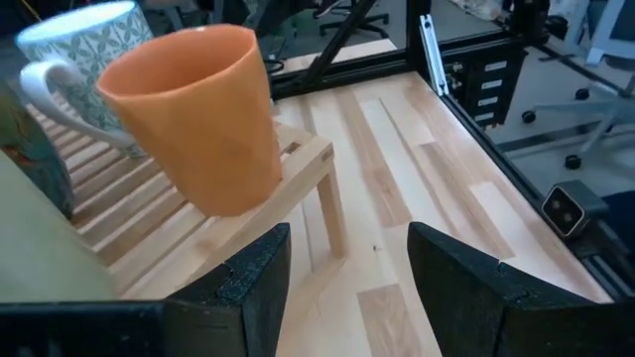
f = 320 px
If the handle were pulled directly toward the orange mug, would it move to the left or right in the image?
A: left B: right
-> B
If a push sent the handle sliding away from the orange mug, which direction would it head from the camera's viewpoint, right or left?
A: right B: left
-> B
